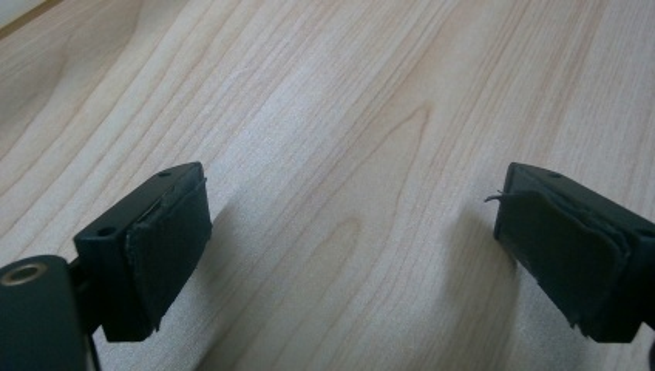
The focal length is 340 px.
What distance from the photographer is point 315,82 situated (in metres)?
0.122

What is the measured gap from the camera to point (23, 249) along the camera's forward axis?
97 millimetres

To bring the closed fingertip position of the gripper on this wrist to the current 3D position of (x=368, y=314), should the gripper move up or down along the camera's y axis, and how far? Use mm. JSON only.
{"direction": "down", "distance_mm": 33}

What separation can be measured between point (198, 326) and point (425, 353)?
6.0 centimetres

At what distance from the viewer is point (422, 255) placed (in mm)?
96

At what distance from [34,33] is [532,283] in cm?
19.7

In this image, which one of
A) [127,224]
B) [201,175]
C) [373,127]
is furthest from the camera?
[373,127]

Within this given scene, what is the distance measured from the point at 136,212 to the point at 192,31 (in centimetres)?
9.5

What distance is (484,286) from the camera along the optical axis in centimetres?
9.3

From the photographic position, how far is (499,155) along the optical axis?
0.110 m

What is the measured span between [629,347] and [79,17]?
8.50 inches

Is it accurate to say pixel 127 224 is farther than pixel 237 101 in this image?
No

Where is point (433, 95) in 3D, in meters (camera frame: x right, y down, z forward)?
(0.038, -0.032, 0.120)

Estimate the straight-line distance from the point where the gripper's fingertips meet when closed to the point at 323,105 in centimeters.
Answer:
3.2

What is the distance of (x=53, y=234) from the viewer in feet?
0.325

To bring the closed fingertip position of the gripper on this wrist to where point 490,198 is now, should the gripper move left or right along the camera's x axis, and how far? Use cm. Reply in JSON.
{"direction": "right", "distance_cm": 4.0}

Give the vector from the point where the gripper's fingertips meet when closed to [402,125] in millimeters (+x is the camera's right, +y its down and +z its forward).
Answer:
(16, -22, 3)

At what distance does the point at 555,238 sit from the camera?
0.068m

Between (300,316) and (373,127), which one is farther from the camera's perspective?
(373,127)

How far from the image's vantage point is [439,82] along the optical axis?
0.400 feet

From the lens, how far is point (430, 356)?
8.6cm

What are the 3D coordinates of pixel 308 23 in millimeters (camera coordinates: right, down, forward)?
(-8, -65, 134)

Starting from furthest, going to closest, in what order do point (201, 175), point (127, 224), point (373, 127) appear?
point (373, 127), point (201, 175), point (127, 224)

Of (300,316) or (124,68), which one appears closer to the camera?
(300,316)

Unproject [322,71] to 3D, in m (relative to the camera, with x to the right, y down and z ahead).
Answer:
(-0.002, -0.042, 0.124)

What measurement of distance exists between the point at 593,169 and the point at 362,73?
0.274 feet
